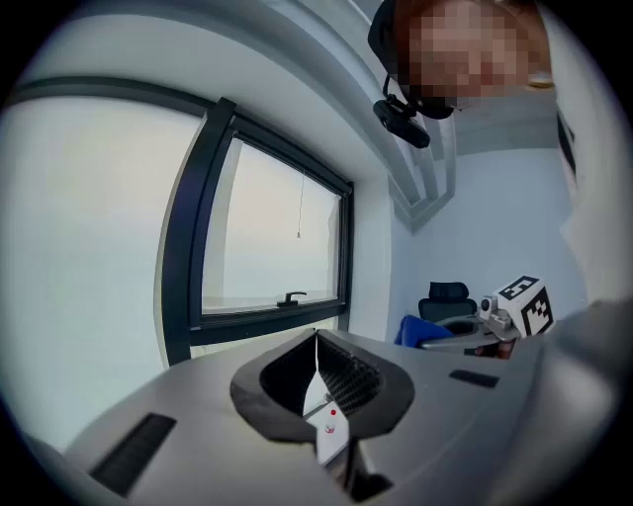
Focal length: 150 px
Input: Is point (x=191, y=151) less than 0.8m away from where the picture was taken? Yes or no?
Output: Yes
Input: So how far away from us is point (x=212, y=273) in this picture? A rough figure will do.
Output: Around 0.49m
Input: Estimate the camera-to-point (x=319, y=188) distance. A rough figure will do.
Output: Around 0.94m
